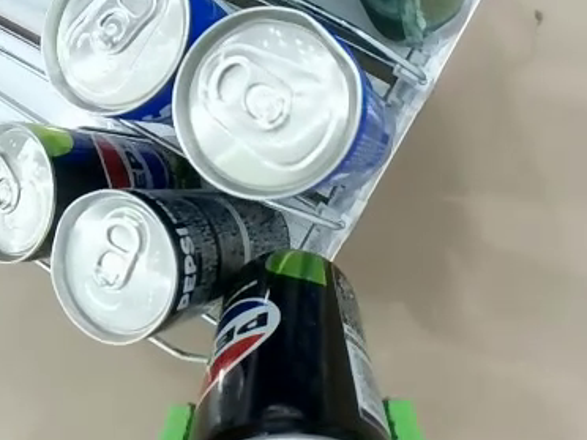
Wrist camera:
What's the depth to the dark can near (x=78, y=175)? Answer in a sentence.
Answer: The camera is 18.7 cm from the dark can near (x=78, y=175).
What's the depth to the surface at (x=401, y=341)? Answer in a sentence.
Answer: The camera is 29.3 cm from the surface at (x=401, y=341).
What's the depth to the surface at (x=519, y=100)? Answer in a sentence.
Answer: The camera is 26.6 cm from the surface at (x=519, y=100).
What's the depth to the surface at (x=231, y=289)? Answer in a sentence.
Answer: The camera is 18.7 cm from the surface at (x=231, y=289).
